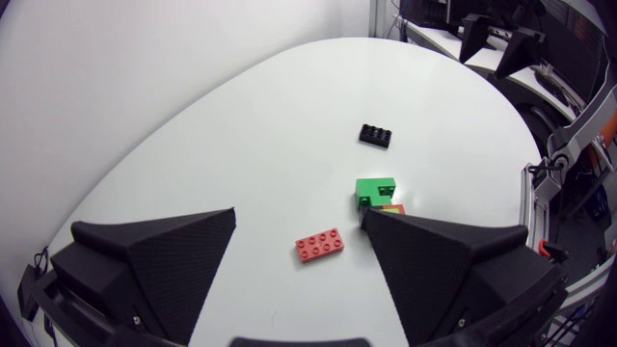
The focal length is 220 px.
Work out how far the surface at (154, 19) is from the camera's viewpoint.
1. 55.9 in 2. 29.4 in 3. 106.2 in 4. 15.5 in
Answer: 4.
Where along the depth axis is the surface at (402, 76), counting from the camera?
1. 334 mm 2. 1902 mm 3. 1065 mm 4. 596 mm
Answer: 4.
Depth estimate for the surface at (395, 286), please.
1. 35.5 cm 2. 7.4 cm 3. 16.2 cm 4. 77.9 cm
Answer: 2.
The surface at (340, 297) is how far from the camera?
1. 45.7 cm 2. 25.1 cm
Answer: 2.
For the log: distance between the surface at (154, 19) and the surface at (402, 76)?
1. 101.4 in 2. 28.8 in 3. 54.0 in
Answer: 2.
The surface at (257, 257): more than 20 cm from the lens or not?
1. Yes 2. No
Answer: 1.
